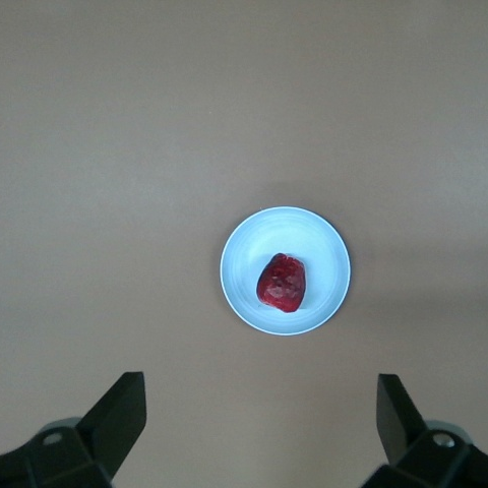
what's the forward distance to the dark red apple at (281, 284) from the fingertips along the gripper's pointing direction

14.9 in

